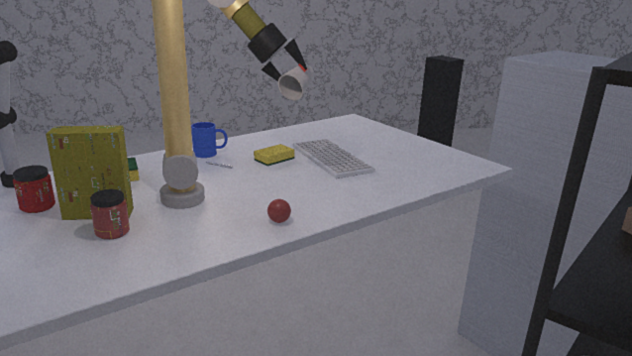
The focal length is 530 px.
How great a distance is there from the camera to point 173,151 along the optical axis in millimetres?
1256

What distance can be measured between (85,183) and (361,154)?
856mm

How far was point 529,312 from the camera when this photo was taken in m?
2.040

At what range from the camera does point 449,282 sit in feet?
9.019

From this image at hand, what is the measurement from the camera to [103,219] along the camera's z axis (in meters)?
1.111

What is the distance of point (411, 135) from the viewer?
190.2 centimetres

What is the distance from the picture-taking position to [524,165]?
1934 millimetres

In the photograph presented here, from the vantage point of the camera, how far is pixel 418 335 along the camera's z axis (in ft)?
7.673

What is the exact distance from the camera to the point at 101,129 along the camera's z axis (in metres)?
1.171

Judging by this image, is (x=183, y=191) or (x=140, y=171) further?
(x=140, y=171)

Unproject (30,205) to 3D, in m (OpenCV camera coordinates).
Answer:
(-0.690, 0.066, 1.229)

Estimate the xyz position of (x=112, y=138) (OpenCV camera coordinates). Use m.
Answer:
(-0.456, -0.089, 1.156)

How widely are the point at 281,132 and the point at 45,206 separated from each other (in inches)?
34.51

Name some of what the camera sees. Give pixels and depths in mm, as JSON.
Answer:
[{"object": "sponge", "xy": [273, 155], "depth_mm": 1585}, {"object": "box", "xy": [87, 166], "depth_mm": 1173}, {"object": "keyboard", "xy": [333, 159], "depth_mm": 1605}, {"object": "jar", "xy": [34, 188], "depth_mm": 1218}]

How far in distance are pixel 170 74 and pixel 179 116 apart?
0.099m

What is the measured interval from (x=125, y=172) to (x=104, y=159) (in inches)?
2.31

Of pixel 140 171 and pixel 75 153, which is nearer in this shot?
pixel 75 153

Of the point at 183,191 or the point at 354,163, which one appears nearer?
the point at 183,191
